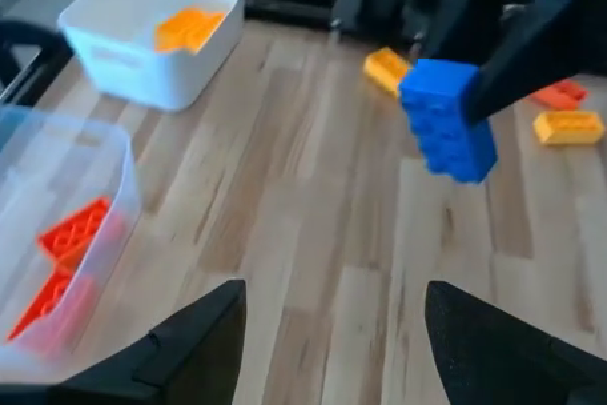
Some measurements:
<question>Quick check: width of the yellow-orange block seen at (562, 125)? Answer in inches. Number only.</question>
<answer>1.5</answer>
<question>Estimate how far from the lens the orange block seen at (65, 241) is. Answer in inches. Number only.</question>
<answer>14.0</answer>
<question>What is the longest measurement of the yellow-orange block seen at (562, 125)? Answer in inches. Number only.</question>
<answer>3.0</answer>
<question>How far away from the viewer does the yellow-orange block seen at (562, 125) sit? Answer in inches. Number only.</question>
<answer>18.3</answer>
